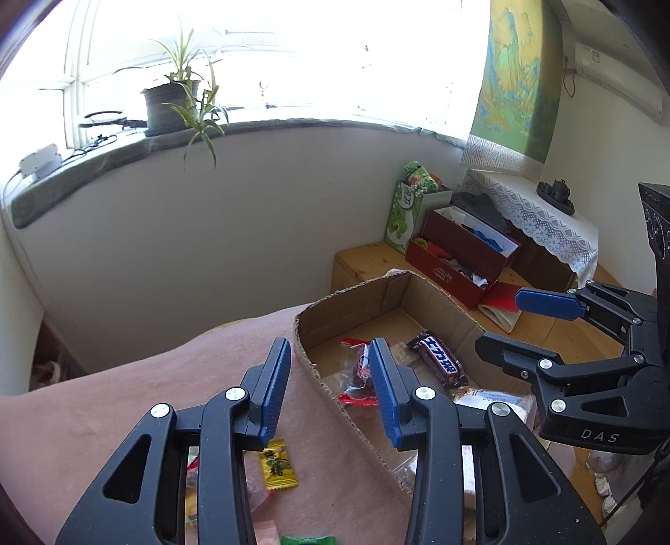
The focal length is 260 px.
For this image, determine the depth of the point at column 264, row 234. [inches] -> About 26.6 in
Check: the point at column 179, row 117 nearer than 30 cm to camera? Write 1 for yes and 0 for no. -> 0
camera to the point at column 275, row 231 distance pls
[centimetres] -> About 68.8 cm
